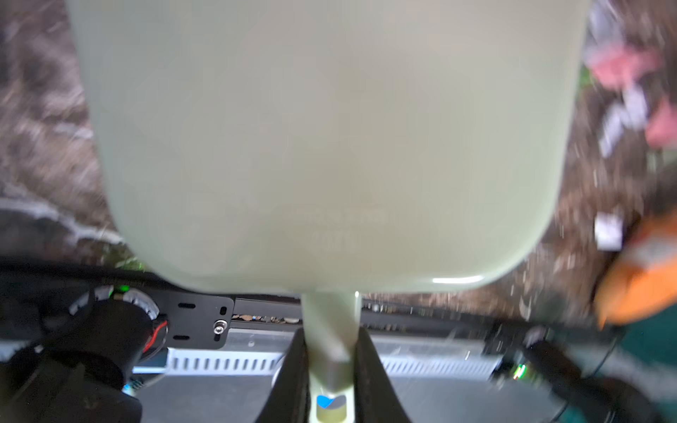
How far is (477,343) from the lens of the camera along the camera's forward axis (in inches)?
15.91

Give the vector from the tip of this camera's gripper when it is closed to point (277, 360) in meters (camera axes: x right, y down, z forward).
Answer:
(-0.069, 0.137, 0.212)

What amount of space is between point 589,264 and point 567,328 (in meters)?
0.141

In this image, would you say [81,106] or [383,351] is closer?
[81,106]

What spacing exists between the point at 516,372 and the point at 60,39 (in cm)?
72.6

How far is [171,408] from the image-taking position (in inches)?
11.50

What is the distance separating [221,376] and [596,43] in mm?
543

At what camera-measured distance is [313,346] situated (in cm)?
7.1

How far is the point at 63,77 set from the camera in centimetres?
16.6

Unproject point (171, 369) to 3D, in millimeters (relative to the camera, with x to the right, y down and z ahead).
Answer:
(-184, 178, 273)

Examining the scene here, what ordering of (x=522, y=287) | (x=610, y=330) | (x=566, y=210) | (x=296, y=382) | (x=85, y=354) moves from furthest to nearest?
(x=610, y=330), (x=522, y=287), (x=566, y=210), (x=85, y=354), (x=296, y=382)

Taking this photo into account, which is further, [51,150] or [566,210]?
[566,210]

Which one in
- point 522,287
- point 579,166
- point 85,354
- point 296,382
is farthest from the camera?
point 522,287

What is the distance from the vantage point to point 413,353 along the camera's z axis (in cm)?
37.1

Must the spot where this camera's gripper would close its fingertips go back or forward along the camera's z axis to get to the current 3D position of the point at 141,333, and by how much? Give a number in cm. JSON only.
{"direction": "forward", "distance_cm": 12.2}

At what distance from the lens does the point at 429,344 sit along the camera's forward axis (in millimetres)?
373

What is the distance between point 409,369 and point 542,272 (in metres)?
0.260

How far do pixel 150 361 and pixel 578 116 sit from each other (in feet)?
1.854

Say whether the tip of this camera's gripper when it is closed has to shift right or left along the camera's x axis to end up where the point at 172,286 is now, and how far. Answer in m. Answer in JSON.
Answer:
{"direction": "left", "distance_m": 0.155}

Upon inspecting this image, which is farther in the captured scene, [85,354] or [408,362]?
[408,362]

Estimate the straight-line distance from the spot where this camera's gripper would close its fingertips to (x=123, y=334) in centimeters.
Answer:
20.4

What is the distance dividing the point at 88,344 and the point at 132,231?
7.54 inches

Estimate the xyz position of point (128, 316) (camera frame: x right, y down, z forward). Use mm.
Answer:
(-176, 91, 205)

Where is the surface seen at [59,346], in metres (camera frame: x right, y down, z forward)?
(-0.187, 0.092, 0.163)

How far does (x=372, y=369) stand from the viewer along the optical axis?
0.062m

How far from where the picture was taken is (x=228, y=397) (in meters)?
0.309

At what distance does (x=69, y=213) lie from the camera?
0.645ft
